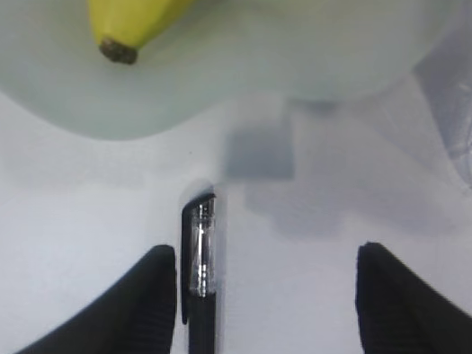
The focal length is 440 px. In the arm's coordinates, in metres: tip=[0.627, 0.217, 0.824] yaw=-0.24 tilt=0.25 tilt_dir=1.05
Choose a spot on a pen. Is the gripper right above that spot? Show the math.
Pen: at (199, 216)
Where the gripper would land: (255, 223)
Gap right in the picture ≈ -0.022 m
Gap up in the picture ≈ 0.004 m
Picture right, in the arm's axes = (cos(yaw), sin(yaw)) = (cos(-0.24), sin(-0.24)) = (0.971, -0.238)
Picture up, in the arm's axes = (-sin(yaw), cos(yaw)) = (0.238, 0.971)
Move = gap right × picture right + gap up × picture up = -0.022 × (0.971, -0.238) + 0.004 × (0.238, 0.971) = (-0.020, 0.009) m
Goal = tip + move = (0.627, 0.217) + (-0.020, 0.009) = (0.607, 0.226) m
Length of the move = √((-0.020)² + 0.009²) = 0.022 m
Lined up (within 0.02 m)? 0.022 ≥ 0.02, so no
